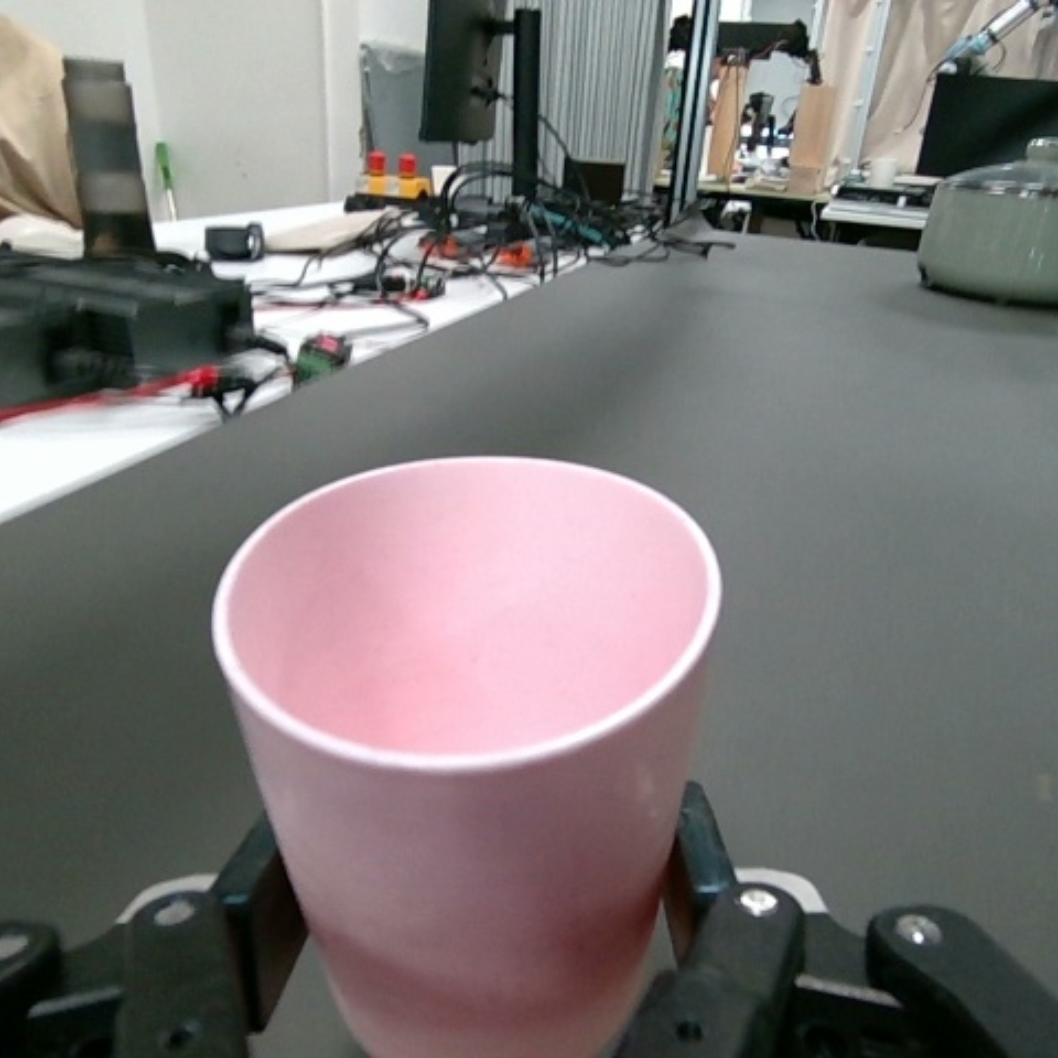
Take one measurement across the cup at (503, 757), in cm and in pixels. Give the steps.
Actual size ≈ 5.5 cm
Endpoints: (250, 757), (688, 757)
Size in pixels = 688 − 250 = 438 px
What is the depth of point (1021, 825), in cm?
24.4
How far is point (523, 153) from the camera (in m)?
1.32
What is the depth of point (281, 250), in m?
1.12
